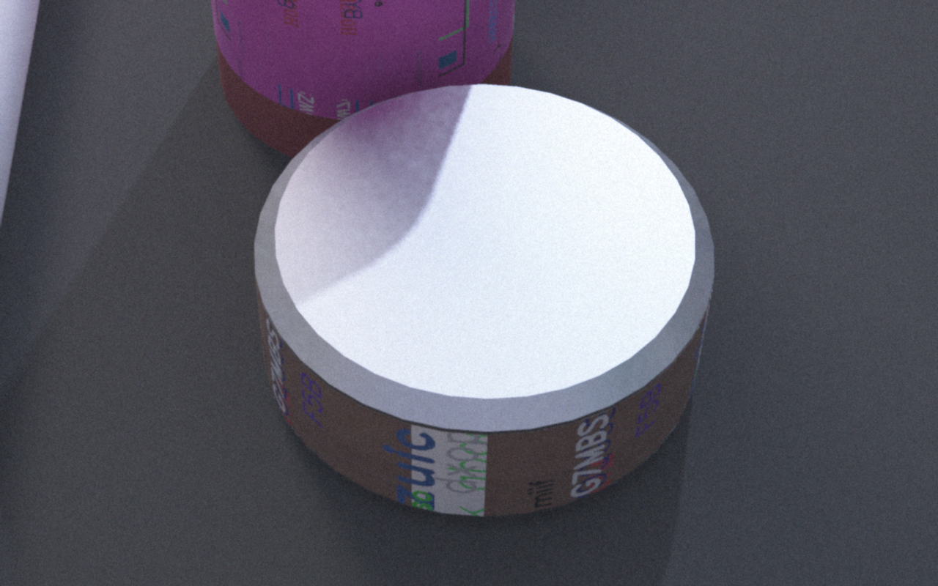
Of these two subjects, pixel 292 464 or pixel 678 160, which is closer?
pixel 292 464

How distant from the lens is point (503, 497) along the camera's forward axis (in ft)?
1.098

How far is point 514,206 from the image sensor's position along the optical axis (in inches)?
13.66

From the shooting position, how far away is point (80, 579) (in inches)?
13.17

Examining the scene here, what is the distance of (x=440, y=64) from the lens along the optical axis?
0.383 metres

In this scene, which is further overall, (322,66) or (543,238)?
(322,66)

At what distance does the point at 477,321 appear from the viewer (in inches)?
12.96

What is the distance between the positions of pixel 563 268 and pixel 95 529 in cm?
9.7

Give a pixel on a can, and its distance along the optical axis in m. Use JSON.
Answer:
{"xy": [482, 299], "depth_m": 0.333}

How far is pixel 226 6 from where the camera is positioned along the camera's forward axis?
38.4 centimetres

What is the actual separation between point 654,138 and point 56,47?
0.136 meters

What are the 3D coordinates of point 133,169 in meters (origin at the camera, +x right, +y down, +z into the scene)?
(-0.072, -0.026, 0.399)

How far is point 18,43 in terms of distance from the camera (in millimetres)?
397

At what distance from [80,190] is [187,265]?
0.105 feet

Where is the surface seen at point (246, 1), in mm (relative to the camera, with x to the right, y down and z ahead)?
(-45, -59, 376)

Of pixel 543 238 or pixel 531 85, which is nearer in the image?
pixel 543 238

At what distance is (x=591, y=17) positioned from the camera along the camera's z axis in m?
0.434
